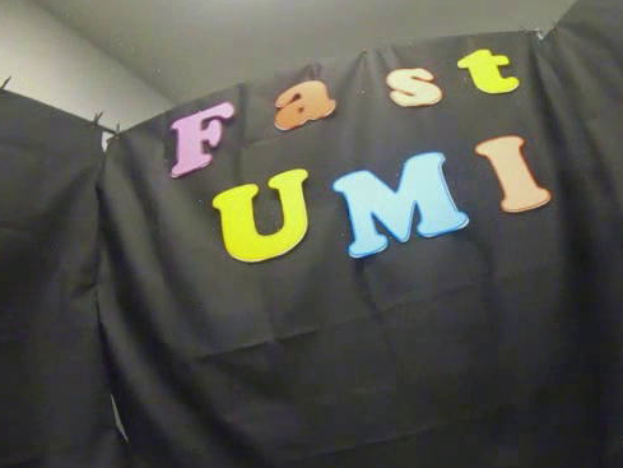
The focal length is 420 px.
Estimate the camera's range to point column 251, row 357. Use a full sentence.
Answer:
The z-distance from the camera to point column 251, row 357 is 116.7 centimetres.
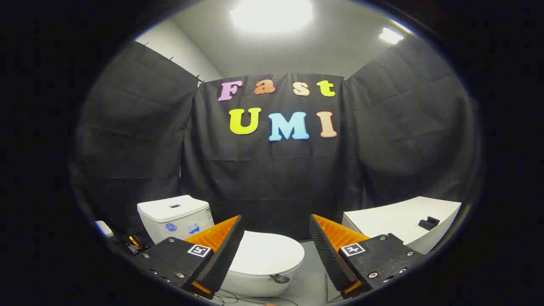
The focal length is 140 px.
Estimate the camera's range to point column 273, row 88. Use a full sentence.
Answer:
The z-distance from the camera to point column 273, row 88 is 128.2 centimetres.
